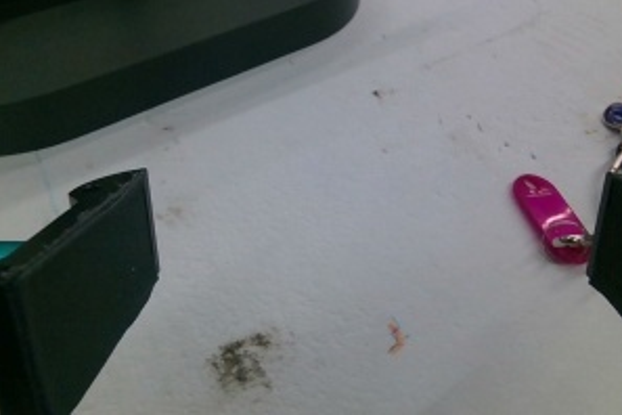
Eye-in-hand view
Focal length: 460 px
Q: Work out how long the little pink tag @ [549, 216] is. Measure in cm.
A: Around 4.7 cm
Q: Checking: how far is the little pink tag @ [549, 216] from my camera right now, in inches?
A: Around 7.7 in
